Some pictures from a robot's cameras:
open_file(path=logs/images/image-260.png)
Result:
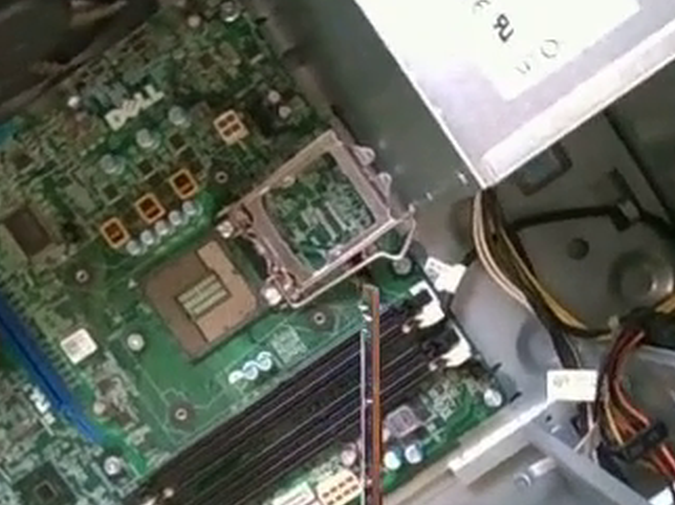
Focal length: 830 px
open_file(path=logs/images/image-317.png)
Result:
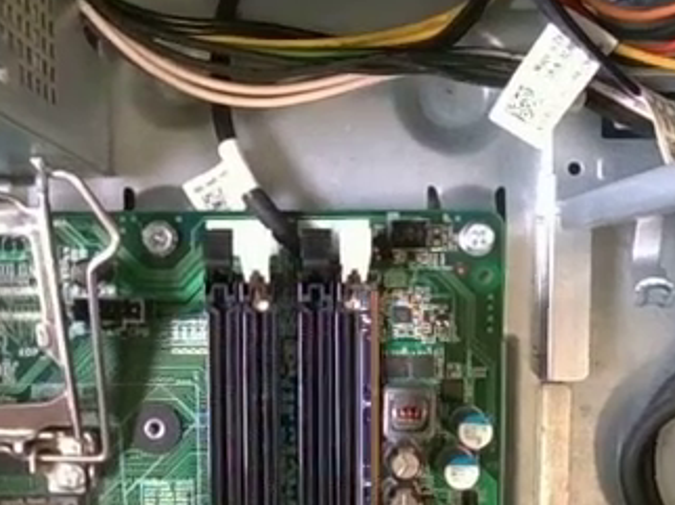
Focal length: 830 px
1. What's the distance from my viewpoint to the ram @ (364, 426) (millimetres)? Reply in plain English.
It's 179 mm away.
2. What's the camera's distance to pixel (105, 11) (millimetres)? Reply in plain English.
Approximately 178 mm.
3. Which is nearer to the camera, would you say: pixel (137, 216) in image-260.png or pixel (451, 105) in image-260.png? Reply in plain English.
I'd say pixel (451, 105) in image-260.png.
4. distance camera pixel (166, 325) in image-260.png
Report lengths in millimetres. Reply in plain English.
Estimated at 363 mm.
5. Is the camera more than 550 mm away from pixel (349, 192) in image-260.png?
No
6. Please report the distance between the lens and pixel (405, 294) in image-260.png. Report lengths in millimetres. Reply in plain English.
The camera is 362 mm from pixel (405, 294) in image-260.png.
